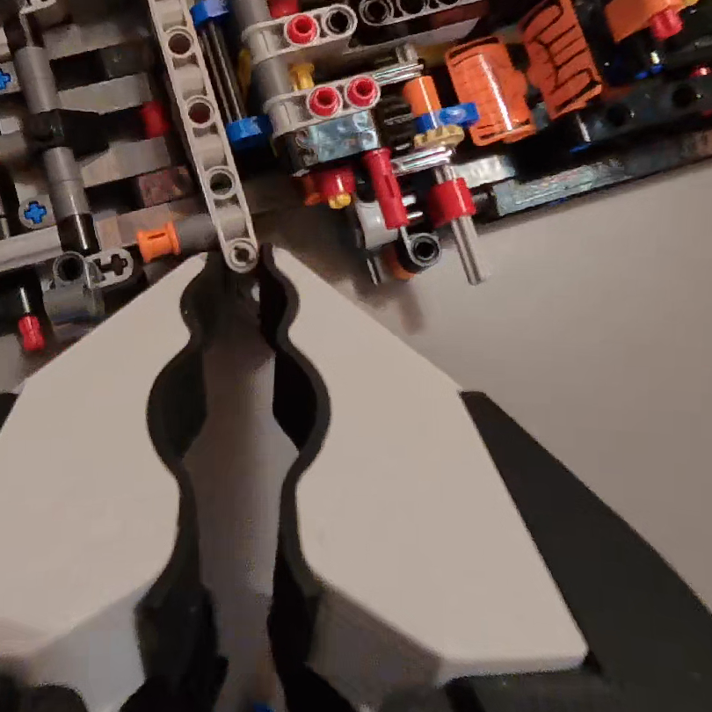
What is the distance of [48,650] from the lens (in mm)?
61

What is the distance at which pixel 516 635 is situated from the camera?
70 millimetres

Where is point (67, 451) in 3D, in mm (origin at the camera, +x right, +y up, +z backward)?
(-35, -11, -81)

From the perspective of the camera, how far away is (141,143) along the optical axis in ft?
0.510

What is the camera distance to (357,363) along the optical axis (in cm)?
10.2

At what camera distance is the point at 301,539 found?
0.075m

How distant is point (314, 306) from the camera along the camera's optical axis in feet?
0.368

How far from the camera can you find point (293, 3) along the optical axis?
0.149m

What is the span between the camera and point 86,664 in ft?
0.210

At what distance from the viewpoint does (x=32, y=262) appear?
0.479 feet
